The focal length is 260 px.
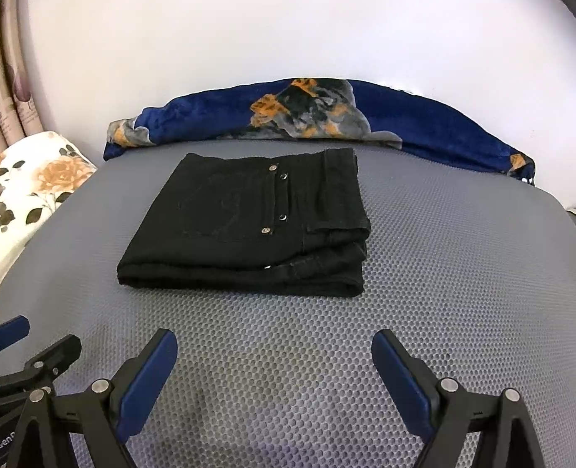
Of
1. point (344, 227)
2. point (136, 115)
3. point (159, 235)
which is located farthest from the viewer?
point (136, 115)

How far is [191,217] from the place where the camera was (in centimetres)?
28.7

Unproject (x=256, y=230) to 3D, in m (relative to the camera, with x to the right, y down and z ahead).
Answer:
(-0.031, -0.003, 0.256)

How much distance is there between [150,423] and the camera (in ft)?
0.463

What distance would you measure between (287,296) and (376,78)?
47.3 cm

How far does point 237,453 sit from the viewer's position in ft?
0.430

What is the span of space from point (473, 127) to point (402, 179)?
241 millimetres

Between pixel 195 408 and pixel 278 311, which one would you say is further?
pixel 278 311

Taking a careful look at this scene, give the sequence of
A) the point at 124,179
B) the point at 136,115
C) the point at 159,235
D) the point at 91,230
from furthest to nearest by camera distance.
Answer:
the point at 136,115
the point at 124,179
the point at 91,230
the point at 159,235

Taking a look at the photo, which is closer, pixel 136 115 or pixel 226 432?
pixel 226 432

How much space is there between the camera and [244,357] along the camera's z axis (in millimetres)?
190

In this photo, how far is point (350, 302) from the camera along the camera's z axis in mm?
223

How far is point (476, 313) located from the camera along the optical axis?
20.2 centimetres

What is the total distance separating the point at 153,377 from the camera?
7.7 centimetres

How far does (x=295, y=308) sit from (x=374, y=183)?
0.236m

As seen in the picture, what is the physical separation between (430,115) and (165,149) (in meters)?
0.558

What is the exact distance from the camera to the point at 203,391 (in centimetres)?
16.7

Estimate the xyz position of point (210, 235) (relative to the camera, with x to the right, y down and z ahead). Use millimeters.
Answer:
(-80, 1, 257)

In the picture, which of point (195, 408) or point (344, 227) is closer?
point (195, 408)

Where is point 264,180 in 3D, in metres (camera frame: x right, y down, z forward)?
(-0.028, -0.065, 0.311)

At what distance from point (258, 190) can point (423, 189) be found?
0.818ft

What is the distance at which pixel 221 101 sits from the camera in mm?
452

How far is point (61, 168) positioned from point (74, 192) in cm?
13.0
